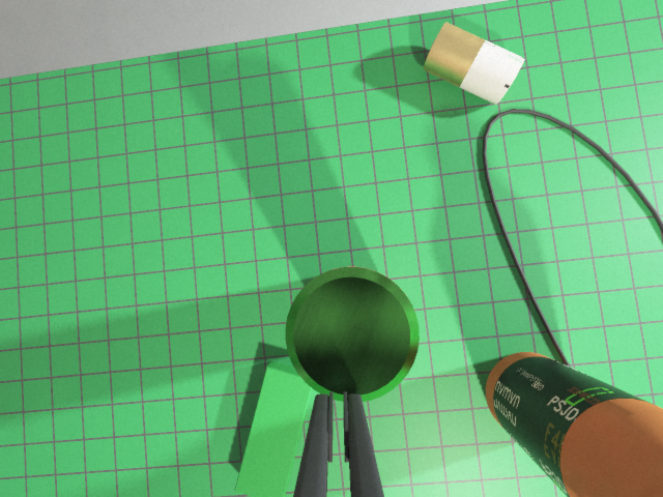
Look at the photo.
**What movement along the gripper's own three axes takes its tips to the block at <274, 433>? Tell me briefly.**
Looks like 4.5 cm left, 8.7 cm down and 10.5 cm forward.

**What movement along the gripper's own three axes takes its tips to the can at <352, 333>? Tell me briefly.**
Looks like 0.6 cm right, 2.6 cm up and 0.6 cm forward.

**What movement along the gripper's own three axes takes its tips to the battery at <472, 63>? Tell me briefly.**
Looks like 9.3 cm right, 17.0 cm up and 13.6 cm forward.

